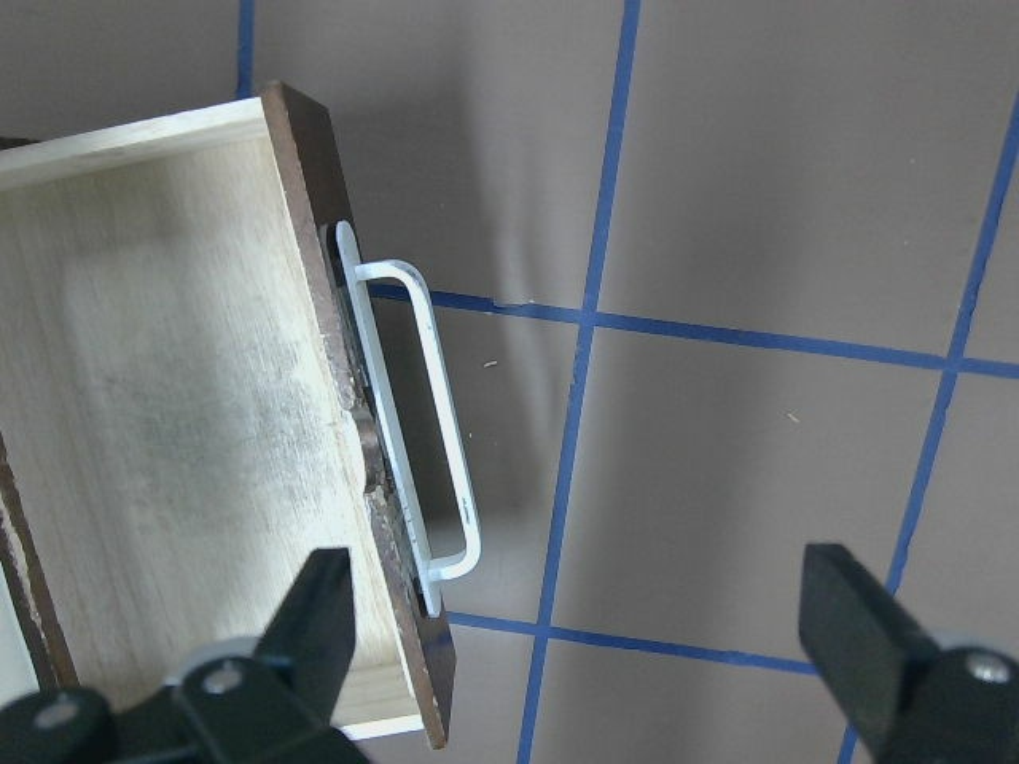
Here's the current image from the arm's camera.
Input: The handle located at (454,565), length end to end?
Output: about 0.162 m
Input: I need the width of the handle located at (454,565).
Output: about 0.036 m
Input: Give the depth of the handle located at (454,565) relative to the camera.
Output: about 0.378 m
